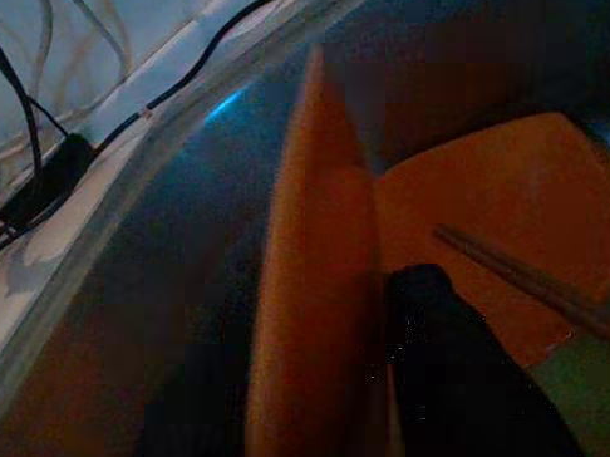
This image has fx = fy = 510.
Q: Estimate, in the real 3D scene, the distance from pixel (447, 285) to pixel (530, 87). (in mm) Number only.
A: 274
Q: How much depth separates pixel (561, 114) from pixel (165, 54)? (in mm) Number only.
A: 152
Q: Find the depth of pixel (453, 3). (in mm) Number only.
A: 289
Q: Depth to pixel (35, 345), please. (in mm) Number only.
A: 285
